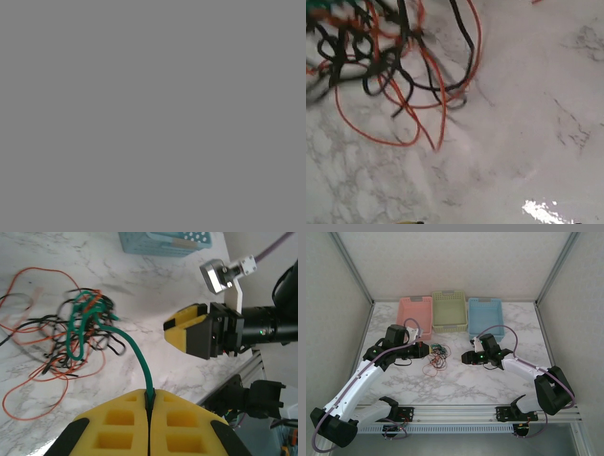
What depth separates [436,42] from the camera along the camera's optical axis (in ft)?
0.846

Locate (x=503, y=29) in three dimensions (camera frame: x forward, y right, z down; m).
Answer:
(0.215, 0.028, -0.048)

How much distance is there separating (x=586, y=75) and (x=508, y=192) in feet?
0.257

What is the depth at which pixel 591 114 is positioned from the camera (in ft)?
0.568

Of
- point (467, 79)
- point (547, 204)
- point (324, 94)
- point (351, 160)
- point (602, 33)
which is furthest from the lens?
point (324, 94)

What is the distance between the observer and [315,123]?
0.389 m

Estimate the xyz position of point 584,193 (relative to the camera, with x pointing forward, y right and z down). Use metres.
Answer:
(0.175, 0.061, 0.039)

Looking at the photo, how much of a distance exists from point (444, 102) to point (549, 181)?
3.60 inches

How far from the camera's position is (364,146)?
32.0 cm

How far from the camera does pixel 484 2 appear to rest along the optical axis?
0.226 metres

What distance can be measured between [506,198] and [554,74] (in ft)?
0.243

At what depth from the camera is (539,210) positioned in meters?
0.194

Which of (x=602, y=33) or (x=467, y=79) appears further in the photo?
(x=467, y=79)

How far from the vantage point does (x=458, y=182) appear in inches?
9.39

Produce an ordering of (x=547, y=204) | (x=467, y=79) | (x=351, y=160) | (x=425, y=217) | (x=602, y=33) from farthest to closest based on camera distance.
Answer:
(x=351, y=160), (x=425, y=217), (x=467, y=79), (x=547, y=204), (x=602, y=33)

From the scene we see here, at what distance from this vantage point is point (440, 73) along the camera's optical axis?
0.254m

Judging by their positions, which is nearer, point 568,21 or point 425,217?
point 568,21

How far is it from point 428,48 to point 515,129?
0.307 feet

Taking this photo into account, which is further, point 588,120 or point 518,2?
point 518,2

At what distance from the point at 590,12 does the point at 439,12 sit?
0.369ft

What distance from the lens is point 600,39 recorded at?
0.171 m

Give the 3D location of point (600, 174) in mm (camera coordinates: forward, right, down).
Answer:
(170, 67, 29)

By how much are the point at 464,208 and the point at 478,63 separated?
0.291ft
